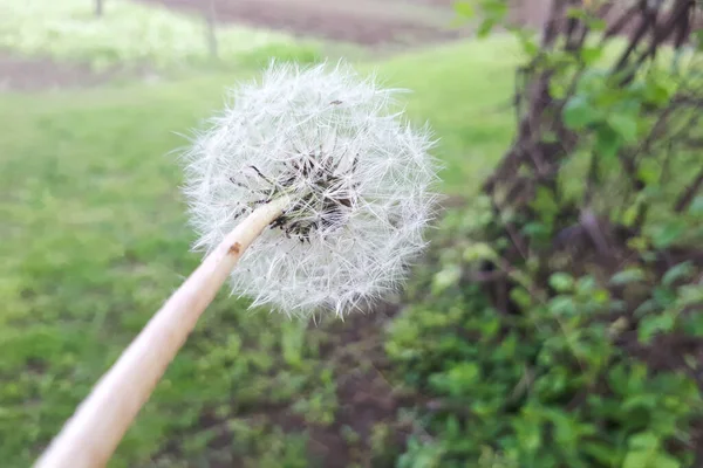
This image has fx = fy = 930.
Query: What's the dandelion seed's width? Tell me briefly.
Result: Approximately 4.5 cm.
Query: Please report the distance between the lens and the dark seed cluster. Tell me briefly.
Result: 15.4 cm from the camera.
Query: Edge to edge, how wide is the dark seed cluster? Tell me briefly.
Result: Approximately 1.8 cm.
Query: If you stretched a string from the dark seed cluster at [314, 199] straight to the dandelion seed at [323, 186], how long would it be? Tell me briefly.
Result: 0.3 cm or so.
